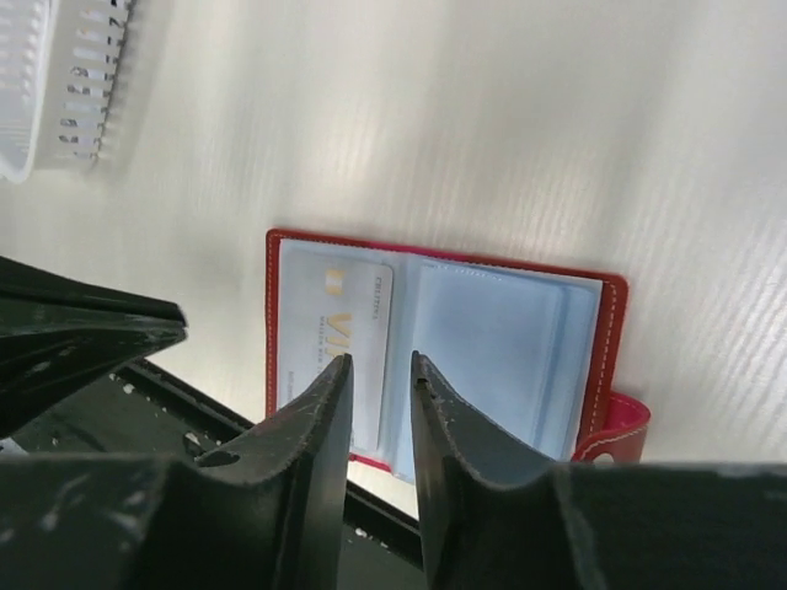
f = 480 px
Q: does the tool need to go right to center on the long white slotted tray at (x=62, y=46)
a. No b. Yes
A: a. No
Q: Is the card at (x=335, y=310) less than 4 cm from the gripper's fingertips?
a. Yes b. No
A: b. No
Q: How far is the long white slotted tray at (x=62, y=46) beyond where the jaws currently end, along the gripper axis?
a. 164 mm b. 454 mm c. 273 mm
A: a. 164 mm
